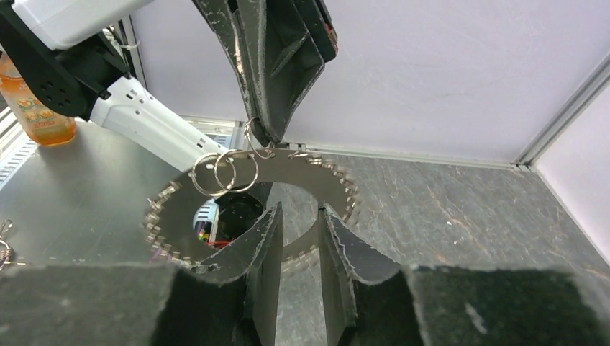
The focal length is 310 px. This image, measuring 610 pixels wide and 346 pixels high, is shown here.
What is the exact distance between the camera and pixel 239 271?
73 millimetres

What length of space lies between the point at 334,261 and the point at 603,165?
889 millimetres

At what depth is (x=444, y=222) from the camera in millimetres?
646

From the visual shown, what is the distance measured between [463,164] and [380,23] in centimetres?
41.4

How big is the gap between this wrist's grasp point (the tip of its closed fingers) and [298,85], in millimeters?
90

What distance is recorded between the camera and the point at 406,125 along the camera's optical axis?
2.597 ft

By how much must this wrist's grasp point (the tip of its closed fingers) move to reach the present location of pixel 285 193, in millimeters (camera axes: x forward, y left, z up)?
(487, 36, -23)

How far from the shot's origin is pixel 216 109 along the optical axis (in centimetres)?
74.8

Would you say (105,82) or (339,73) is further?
(339,73)

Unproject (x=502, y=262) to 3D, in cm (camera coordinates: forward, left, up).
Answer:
(59.4, -38.3, -17.0)

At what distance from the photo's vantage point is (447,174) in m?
0.752

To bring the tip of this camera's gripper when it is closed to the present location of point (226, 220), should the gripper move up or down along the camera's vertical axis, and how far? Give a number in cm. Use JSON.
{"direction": "down", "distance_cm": 5.4}

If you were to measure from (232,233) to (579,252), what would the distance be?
706 mm

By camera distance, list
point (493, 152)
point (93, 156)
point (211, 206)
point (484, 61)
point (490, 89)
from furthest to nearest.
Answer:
point (493, 152), point (490, 89), point (484, 61), point (93, 156), point (211, 206)

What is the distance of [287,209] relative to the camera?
0.609 m

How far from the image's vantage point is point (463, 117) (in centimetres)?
77.7

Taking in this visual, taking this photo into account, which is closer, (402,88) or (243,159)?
(243,159)

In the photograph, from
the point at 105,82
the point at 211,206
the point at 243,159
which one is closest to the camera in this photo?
the point at 243,159

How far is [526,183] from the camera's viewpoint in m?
0.774

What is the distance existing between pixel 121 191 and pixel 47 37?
0.326 m

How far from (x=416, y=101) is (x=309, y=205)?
1.215 ft

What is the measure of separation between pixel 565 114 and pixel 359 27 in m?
0.566

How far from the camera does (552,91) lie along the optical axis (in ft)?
2.374

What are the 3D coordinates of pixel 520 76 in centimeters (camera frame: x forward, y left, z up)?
(69.5, -48.9, 22.1)

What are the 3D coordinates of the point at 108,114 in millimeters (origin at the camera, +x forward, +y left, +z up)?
(377, 237, 73)

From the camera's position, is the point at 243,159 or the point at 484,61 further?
the point at 484,61

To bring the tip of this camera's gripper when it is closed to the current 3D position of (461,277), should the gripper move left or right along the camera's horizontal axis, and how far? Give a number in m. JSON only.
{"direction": "right", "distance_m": 0.018}
